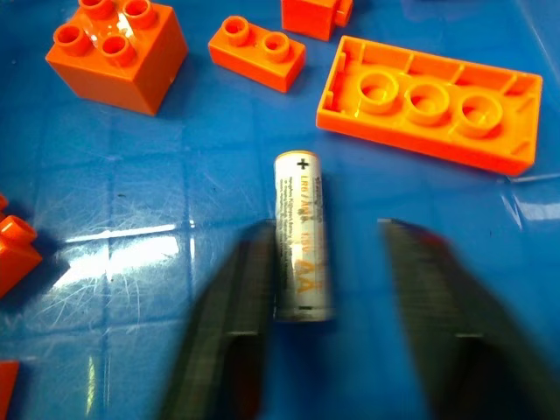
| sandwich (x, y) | no sandwich in this image |
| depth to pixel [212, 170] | 0.12 m |
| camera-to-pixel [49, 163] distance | 0.12 m |
